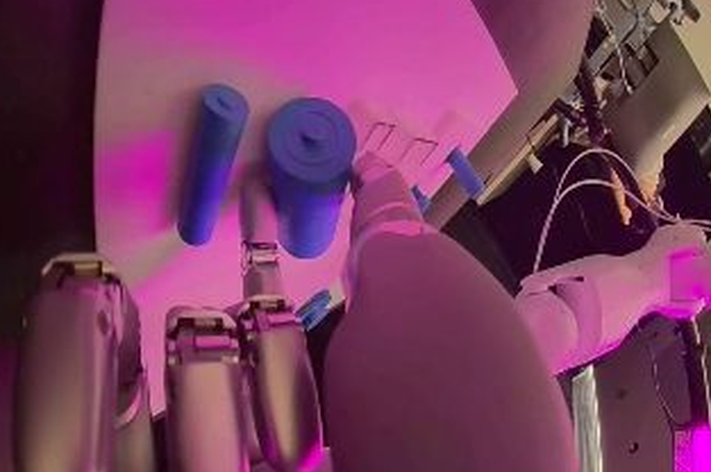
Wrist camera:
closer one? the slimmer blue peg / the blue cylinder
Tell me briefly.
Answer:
That would be the slimmer blue peg.
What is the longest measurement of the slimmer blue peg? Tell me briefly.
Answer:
4.6cm end to end.
